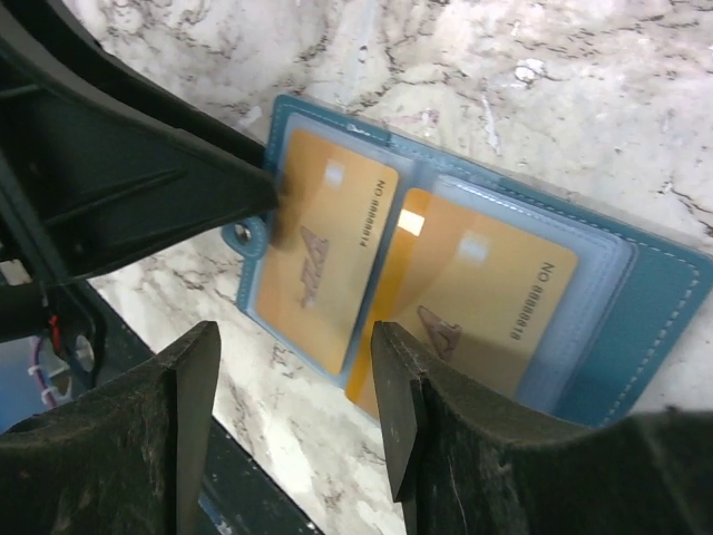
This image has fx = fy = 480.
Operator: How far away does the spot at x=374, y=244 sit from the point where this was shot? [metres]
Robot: 0.174 metres
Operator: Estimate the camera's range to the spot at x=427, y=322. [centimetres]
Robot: 16.6 centimetres
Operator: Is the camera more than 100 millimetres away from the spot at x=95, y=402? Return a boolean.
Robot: false
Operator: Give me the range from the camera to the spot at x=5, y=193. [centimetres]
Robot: 13.8 centimetres
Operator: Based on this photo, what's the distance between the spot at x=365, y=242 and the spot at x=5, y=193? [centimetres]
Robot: 11.7 centimetres
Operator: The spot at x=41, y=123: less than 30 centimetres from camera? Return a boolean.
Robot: true
